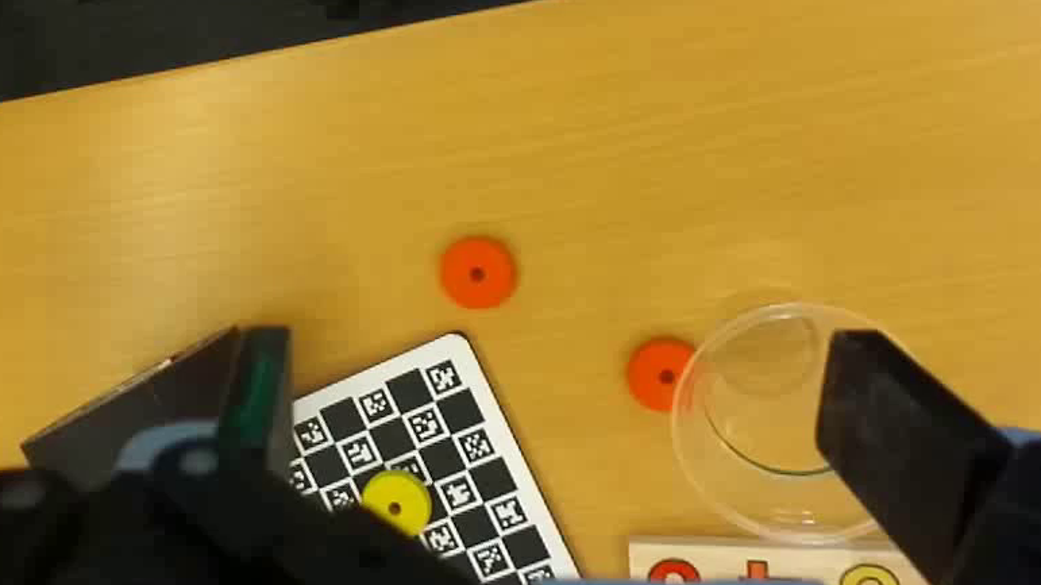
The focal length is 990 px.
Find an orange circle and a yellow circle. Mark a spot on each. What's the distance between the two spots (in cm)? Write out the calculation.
Orange circle: at (474, 260), depth ≈ 50.4 cm
Yellow circle: at (397, 493), depth ≈ 52.5 cm
Gap in the image plane ≈ 13.0 cm
Depth gap = 52.5 - 50.4 = 2.1 cm
Total distance = sqrt(gap in the image plane^2 + depth gap^2) = sqrt(13.0^2 + 2.1^2) = 13.2 cm
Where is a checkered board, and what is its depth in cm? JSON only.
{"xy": [408, 415], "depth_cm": 52.3}
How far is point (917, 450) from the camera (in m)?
0.132
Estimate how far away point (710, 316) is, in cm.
48.6
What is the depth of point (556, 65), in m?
0.487
